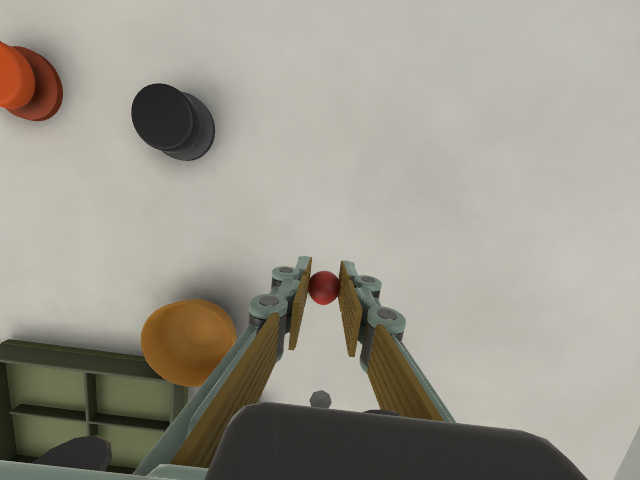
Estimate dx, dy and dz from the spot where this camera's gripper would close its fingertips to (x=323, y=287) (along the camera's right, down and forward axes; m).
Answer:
(-0.001, 0.002, -0.005)

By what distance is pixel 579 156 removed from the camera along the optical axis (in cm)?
28.5

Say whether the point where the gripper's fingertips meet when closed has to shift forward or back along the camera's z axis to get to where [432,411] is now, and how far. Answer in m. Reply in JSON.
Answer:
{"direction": "back", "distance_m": 0.128}

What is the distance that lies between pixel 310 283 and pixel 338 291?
0.025 m

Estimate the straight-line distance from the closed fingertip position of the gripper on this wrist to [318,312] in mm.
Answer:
138

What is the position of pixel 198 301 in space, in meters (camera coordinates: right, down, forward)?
(-0.150, 0.076, 0.286)

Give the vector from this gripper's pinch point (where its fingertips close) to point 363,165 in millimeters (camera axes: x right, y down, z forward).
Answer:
(50, -131, 85)

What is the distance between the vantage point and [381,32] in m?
0.260

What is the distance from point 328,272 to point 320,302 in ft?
0.089

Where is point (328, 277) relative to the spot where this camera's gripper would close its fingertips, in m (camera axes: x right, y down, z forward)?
(0.003, -0.006, 0.000)

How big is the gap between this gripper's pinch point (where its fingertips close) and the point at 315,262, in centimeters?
11.0

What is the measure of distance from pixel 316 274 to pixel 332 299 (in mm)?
26

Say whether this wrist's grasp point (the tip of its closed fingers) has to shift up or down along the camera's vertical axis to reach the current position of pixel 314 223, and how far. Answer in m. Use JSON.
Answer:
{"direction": "up", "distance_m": 0.060}

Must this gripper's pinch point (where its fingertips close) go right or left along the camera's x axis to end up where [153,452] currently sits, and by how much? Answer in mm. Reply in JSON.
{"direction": "left", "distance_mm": 49}

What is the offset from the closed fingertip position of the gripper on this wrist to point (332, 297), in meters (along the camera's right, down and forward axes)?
(0.007, 0.011, -0.002)

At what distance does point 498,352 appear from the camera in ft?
1.102

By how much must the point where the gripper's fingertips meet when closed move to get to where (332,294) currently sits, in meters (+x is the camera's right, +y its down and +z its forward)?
(0.007, 0.008, -0.004)

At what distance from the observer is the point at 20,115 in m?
0.270

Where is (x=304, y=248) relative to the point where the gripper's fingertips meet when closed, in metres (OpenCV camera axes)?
(-0.025, -0.027, 0.105)

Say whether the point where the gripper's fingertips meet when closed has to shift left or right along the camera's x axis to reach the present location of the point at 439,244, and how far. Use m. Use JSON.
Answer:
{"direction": "right", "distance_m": 0.154}
